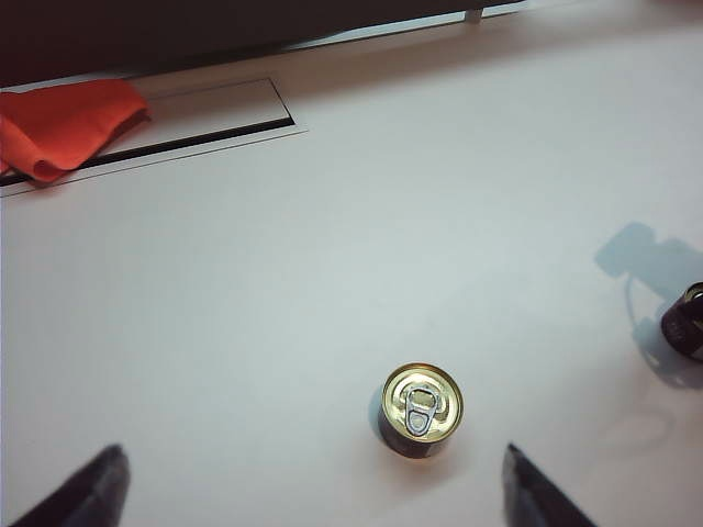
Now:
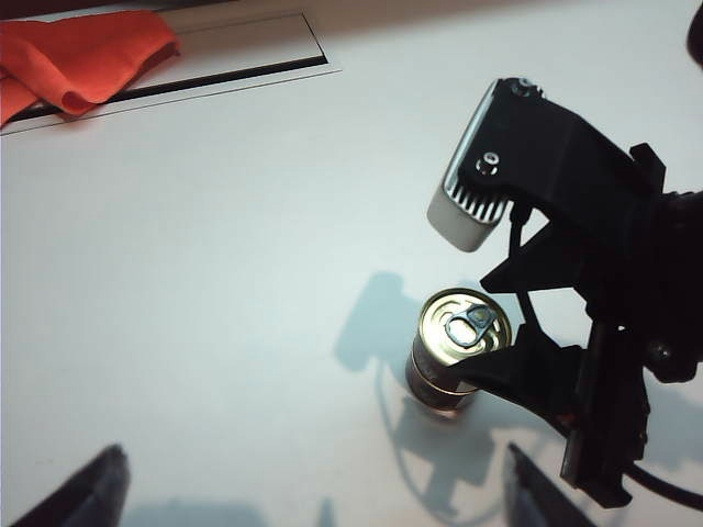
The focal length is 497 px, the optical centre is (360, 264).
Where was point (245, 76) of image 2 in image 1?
[213, 139]
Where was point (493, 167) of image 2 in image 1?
moved
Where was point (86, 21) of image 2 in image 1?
[57, 91]
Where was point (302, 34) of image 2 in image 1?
[269, 97]
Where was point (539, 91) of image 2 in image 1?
moved
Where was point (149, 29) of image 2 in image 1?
[120, 97]
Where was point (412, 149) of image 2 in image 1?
[377, 202]
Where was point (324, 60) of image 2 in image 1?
[291, 122]
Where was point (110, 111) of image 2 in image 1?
[82, 176]
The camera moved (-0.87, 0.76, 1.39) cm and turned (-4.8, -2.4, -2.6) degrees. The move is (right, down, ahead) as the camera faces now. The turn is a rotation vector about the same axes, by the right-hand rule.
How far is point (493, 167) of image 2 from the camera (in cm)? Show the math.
Same point in image 1: it moved, so can't triangulate
Depth ≈ 17.7 cm
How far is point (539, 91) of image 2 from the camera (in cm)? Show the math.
Same point in image 1: it moved, so can't triangulate
Depth ≈ 18.9 cm
